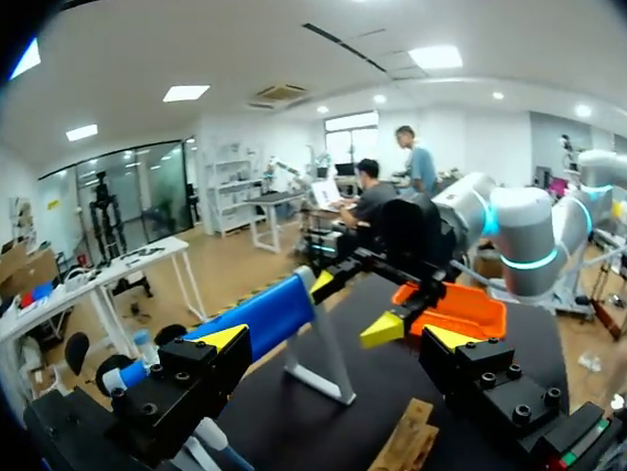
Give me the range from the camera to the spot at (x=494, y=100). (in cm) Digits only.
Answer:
296
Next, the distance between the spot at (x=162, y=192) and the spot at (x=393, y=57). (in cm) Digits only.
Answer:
541
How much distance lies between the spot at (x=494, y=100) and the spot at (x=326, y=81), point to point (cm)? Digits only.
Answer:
328
